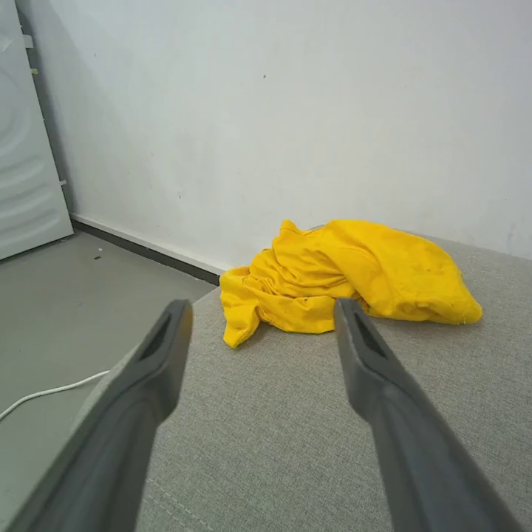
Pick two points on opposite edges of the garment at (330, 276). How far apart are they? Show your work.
Actual span ≈ 24.5 cm
Edge pixels: (221, 288), (454, 263)
Span in pixels = √((454 - 221)² + (288 - 263)²) = 234 px
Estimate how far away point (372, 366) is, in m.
0.078
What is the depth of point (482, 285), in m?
0.399
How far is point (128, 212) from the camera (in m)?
1.317
